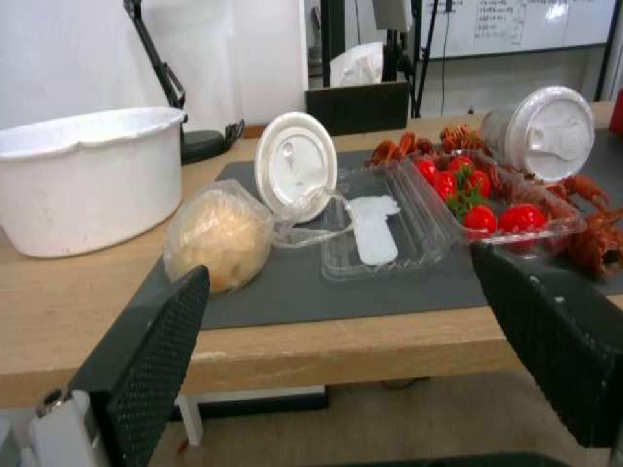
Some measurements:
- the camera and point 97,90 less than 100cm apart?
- Yes.
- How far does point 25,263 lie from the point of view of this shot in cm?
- Approx. 34.0cm.
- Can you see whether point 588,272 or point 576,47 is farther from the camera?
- Point 576,47.
